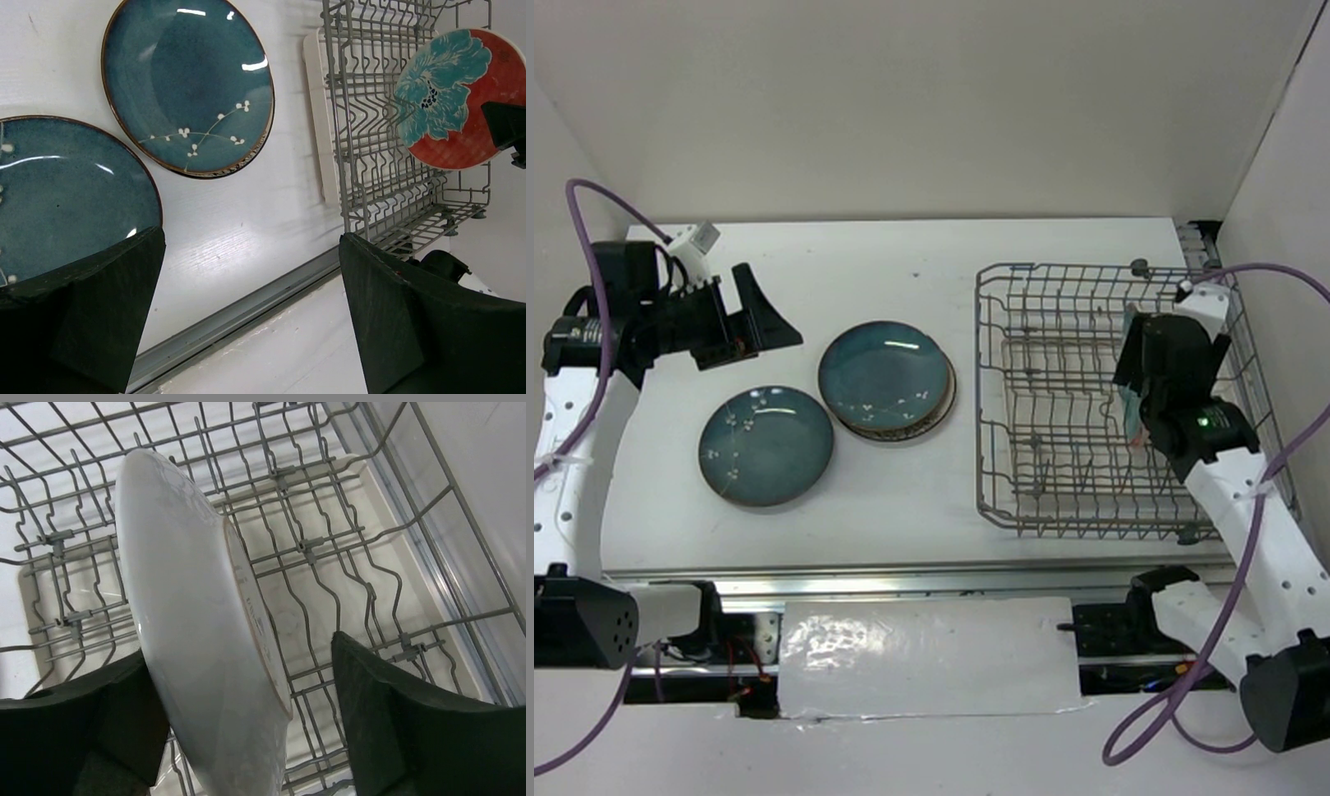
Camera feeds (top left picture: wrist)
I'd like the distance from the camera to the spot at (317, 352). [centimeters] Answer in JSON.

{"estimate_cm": 59.2}

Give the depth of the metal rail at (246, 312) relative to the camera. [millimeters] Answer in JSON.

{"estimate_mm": 496}

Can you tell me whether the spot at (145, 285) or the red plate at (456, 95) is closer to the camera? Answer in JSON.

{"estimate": "spot at (145, 285)"}

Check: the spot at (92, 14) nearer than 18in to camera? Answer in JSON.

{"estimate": true}

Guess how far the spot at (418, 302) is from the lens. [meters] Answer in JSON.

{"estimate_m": 0.074}

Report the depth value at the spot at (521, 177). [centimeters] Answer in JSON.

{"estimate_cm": 70.5}

